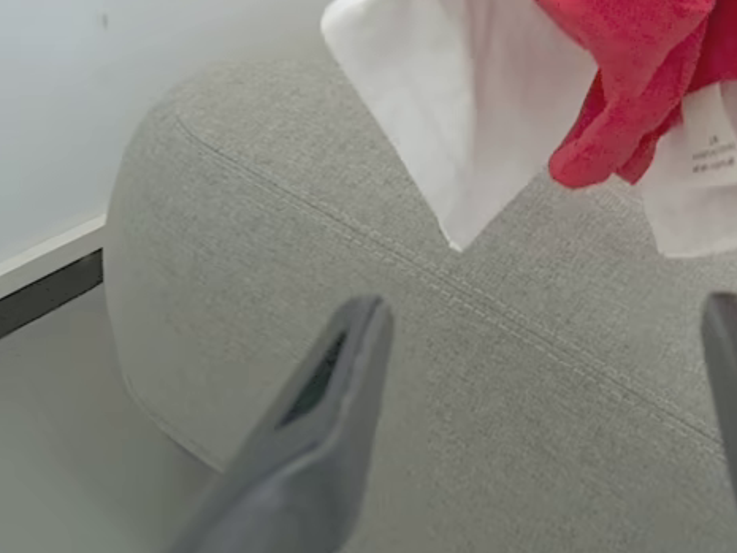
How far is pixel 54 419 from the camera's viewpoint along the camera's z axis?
703 mm

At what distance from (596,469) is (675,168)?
0.16 metres

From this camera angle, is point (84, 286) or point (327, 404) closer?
point (327, 404)

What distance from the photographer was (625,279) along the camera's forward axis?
0.36 metres

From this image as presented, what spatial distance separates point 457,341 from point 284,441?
287 millimetres

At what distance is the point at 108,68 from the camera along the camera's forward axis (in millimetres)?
710

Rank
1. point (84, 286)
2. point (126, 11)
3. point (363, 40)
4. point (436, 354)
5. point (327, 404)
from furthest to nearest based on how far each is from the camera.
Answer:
point (84, 286) → point (126, 11) → point (436, 354) → point (363, 40) → point (327, 404)

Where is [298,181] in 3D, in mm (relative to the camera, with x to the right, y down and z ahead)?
(-34, -50, 420)

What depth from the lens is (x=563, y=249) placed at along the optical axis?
370 millimetres

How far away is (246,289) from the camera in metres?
0.43

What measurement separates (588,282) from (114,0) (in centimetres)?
50.2

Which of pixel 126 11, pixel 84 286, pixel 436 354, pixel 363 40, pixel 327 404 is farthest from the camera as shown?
pixel 84 286

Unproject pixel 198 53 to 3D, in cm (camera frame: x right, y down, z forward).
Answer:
(-15.5, -21.2, 77.2)

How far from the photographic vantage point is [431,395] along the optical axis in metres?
0.38

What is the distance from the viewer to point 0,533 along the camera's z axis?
2.049ft

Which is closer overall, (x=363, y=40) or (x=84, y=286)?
(x=363, y=40)

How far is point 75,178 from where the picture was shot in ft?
2.44

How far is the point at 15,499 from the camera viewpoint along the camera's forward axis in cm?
64.6

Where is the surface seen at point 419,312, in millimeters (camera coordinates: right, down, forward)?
(26, 17, 378)

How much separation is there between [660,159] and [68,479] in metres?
0.57

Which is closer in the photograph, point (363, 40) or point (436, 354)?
point (363, 40)

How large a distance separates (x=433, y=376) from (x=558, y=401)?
6.3cm

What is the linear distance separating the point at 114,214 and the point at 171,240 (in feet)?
0.20
